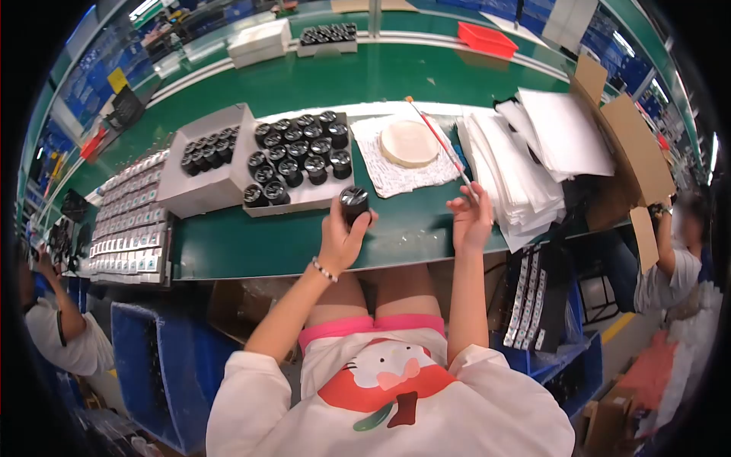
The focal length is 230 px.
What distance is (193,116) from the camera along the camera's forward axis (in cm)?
57.4

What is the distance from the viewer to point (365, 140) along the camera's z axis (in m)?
0.46

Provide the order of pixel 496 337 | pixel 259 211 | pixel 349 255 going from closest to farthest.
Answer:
pixel 349 255 < pixel 259 211 < pixel 496 337

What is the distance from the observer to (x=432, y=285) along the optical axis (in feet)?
1.89

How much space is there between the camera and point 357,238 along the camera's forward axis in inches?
11.89

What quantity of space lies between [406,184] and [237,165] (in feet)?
1.03

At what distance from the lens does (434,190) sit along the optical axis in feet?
1.43

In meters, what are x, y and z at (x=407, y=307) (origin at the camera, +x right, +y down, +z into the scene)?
(0.080, 0.179, 0.539)

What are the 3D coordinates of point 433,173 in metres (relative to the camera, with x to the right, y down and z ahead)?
(0.118, -0.116, 0.442)

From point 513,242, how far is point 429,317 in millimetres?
258

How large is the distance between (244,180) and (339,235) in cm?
22.9

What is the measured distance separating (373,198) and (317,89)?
1.490 ft

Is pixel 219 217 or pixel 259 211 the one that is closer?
pixel 259 211

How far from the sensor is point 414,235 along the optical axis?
0.40 metres

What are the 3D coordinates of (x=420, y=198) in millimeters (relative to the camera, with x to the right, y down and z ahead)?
(87, -63, 428)

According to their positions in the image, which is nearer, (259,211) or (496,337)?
(259,211)

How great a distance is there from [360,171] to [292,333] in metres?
0.31

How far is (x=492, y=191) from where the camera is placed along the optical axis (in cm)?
38.7

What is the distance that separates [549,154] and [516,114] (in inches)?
4.17

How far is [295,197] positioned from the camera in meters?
0.41

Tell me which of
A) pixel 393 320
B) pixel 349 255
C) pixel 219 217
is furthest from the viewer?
pixel 393 320

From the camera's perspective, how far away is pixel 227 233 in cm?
45.5
